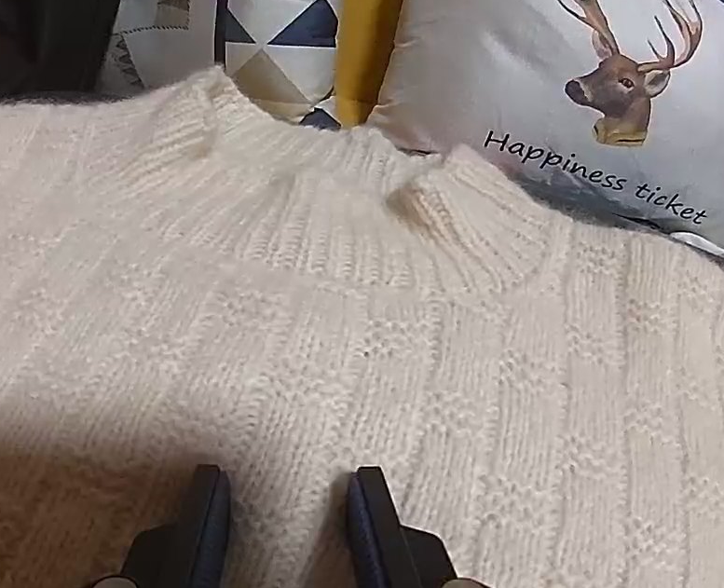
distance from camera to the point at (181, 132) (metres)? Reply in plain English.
I'd say 0.186 m.
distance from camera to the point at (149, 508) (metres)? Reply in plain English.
I'd say 0.104 m.
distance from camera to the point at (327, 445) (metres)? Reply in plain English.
I'd say 0.121 m.
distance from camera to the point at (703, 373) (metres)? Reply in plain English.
I'd say 0.158 m.
